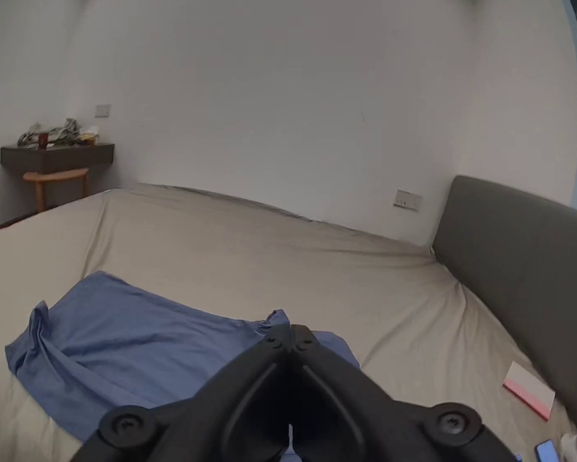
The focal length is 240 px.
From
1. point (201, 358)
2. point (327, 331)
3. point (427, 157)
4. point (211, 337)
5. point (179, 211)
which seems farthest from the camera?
point (427, 157)

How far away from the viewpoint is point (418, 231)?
4.444 feet

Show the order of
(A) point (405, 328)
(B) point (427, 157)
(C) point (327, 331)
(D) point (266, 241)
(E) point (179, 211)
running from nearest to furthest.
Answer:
(C) point (327, 331)
(A) point (405, 328)
(D) point (266, 241)
(E) point (179, 211)
(B) point (427, 157)

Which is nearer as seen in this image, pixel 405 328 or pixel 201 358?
pixel 201 358

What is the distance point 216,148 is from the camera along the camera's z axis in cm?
129.8

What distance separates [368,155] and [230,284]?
1044mm

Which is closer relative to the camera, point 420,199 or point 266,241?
point 266,241

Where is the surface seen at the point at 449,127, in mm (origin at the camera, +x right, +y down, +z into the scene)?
(972, -622, 1125)

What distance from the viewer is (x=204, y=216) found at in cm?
105.5

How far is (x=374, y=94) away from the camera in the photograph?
1.12 m

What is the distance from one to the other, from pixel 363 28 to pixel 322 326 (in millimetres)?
1509

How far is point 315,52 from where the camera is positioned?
3.513ft

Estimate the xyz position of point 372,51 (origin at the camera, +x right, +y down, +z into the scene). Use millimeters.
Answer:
(477, -1018, 1035)

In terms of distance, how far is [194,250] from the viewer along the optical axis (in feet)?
2.44

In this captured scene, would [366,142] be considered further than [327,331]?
Yes

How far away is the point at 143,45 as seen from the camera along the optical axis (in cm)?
107.7

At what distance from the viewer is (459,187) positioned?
3.651 ft

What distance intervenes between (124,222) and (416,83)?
1.65 meters

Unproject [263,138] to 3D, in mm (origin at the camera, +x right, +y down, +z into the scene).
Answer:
(-143, -521, 1261)

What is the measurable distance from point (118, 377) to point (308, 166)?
1247 mm

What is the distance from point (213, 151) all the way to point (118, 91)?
92.6 cm

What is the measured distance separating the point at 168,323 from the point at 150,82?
4.998ft

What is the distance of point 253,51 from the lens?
109.1 centimetres
